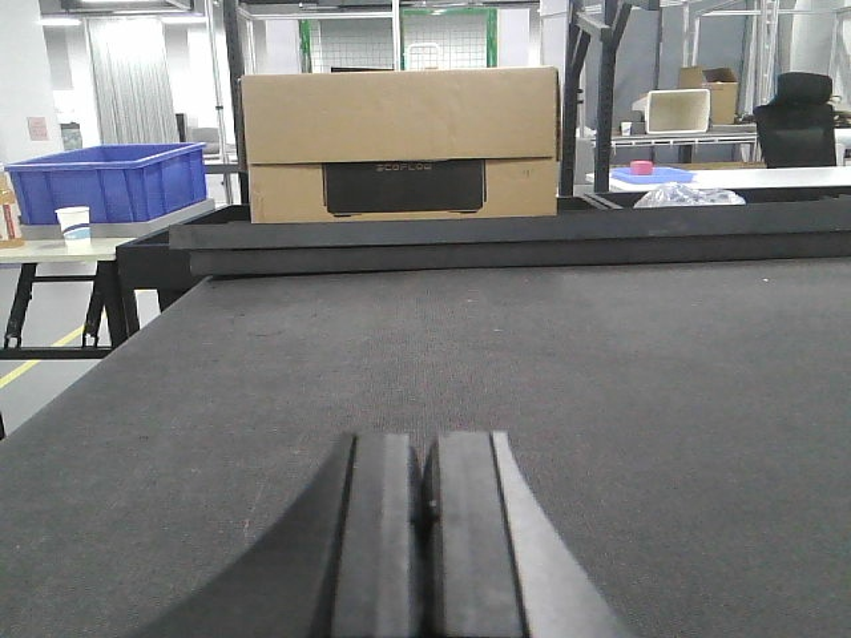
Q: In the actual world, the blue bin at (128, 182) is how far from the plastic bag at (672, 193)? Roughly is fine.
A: 4 feet.
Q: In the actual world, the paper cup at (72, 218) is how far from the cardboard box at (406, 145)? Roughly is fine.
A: 3 feet.
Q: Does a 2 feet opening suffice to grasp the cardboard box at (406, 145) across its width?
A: Yes.
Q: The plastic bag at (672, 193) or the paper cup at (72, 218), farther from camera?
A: The plastic bag.
